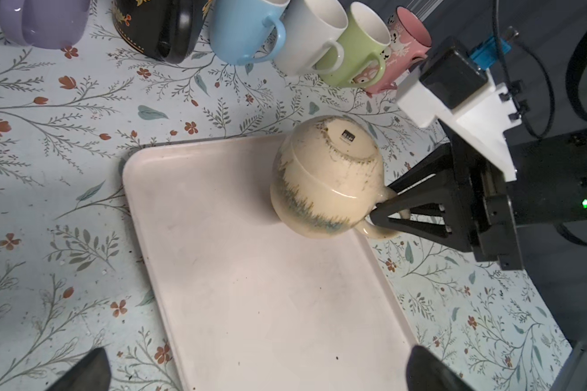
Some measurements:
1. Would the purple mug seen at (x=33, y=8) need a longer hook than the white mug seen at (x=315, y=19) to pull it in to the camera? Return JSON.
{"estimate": "no"}
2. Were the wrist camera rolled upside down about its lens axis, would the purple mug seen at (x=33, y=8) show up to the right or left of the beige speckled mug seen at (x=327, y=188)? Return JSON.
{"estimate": "right"}
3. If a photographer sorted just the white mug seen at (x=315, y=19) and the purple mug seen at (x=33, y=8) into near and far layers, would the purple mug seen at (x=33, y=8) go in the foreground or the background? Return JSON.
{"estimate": "the foreground"}
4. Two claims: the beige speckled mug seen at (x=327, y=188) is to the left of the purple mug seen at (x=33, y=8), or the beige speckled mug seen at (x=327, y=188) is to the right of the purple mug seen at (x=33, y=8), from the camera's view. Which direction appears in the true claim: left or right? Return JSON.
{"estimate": "right"}
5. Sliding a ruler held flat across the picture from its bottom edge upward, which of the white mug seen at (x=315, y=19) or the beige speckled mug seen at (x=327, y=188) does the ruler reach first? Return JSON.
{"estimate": "the beige speckled mug"}
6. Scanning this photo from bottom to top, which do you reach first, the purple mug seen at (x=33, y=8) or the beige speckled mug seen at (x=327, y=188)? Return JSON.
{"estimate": "the beige speckled mug"}
